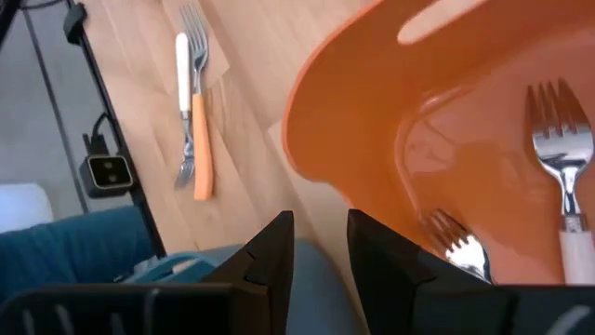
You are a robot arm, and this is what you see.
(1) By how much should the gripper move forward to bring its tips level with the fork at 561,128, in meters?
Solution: 0.072 m.
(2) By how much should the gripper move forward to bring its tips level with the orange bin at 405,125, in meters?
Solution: 0.115 m.
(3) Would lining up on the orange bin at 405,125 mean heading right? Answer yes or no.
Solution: yes
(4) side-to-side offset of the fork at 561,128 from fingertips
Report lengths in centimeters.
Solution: Maybe 14.0 cm right.
